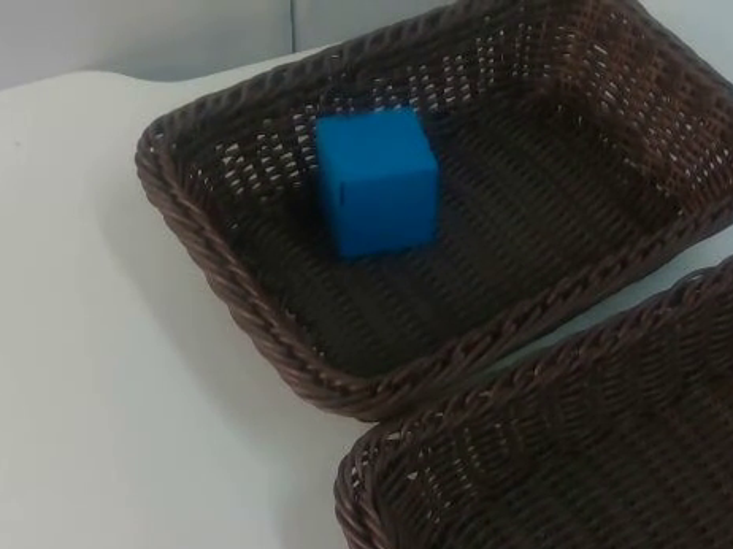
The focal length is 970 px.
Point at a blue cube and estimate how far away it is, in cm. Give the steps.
Pixel: (378, 173)
Endpoints: (372, 113), (387, 250)
Size in the image = sqrt((387 - 372)^2 + (250 - 113)^2) = 138 px
True size ≈ 6.7 cm
Distance = focal length * true size / size in the image = 970 * 6.7 / 138 = 47.1 cm
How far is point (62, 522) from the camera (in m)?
0.43
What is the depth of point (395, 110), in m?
0.49
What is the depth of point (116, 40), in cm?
57.2
